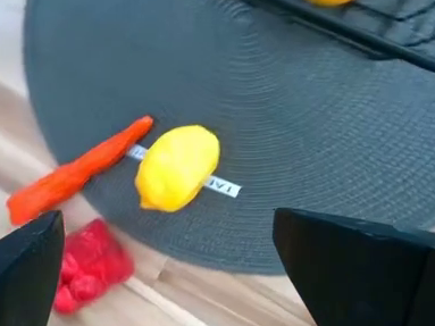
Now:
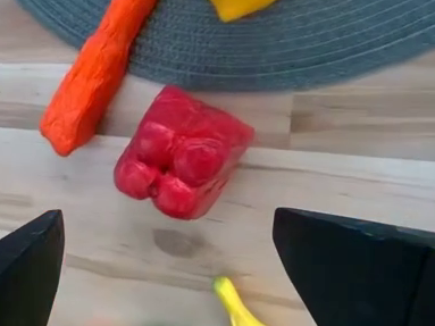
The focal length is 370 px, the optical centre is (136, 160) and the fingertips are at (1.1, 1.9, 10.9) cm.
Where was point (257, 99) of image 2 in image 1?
[147, 250]
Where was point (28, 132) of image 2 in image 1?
out of view
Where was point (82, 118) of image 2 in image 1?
[36, 210]
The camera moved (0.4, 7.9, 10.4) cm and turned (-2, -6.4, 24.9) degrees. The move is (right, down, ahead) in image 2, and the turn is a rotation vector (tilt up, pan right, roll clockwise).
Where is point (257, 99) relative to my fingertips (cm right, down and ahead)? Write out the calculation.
Same point in image 1: (147, 250)
Lens distortion: small
Corrected for the turn = (147, 250) rotated by (2, 6.4, -24.9) degrees = (222, 216)
Shift in y = 216 − 99 = 117 px
Pixels from centre = 216 − 160 = 56 px
Depth = (focal length × move down − pixels from centre × move ahead) / shift = (370 × 7.9 − 56 × 10.4) / 117 = (2923 − 582.4) / 117 = 2340.6 / 117 = 20.0 cm
Right of the camera = (x − centre x) × depth / focal length = (257 − 136) × 20.0 / 370 = 6.5 cm
Down from the camera = (y − centre y) × depth / focal length = (99 − 160) × 20.0 / 370 = -3.3 cm
From the fingertips = (right, down, depth) − fingertips = (6.5, -3.3, 20.0) − (1.1, 1.9, 10.9) = (5.4, -5.2, 9.1) cm
Between the fingers? no
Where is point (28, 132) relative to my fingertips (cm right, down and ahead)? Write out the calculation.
Same point in image 1: out of view, so can't triangulate
Depth by eye ≈ 25.3 cm
Right of the camera = (x − centre x) × depth / focal length = (28 − 136) × 25.3 / 370 = -7.4 cm
Down from the camera = (y − centre y) × depth / focal length = (132 − 160) × 25.3 / 370 = -1.9 cm
From the fingertips = (right, down, depth) − fingertips = (-7.4, -1.9, 25.3) − (1.1, 1.9, 10.9) = (-8.5, -3.8, 14.4) cm
Between the fingers? no
